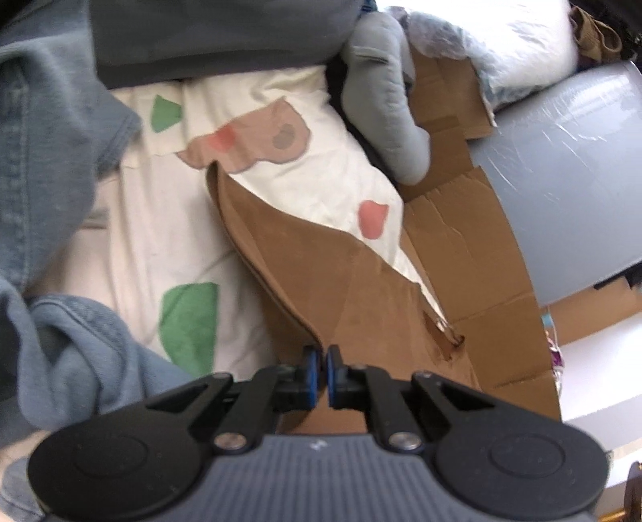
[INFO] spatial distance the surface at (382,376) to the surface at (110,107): 26.1 centimeters
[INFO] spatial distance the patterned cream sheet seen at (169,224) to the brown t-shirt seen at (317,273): 14.8 centimeters
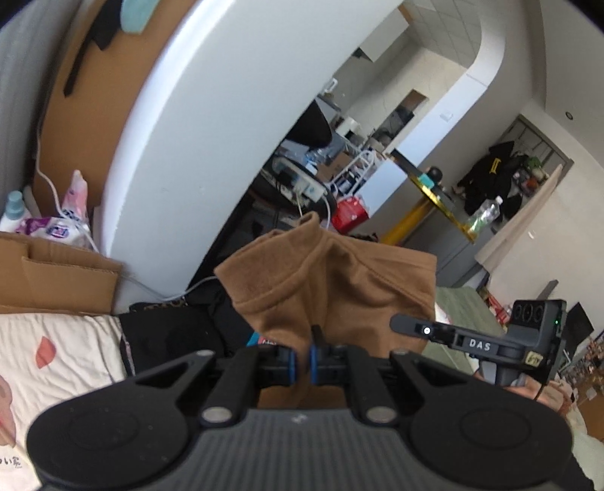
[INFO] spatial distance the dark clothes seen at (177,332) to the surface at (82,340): 24.8 centimeters
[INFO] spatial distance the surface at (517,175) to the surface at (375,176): 136.9 centimeters
